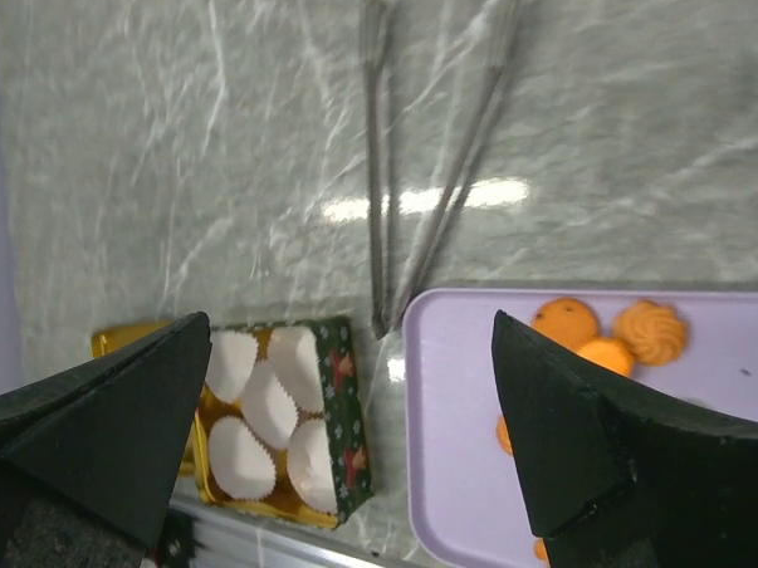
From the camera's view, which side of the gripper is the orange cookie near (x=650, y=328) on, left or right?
right
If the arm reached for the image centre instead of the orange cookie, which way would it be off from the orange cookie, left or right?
left
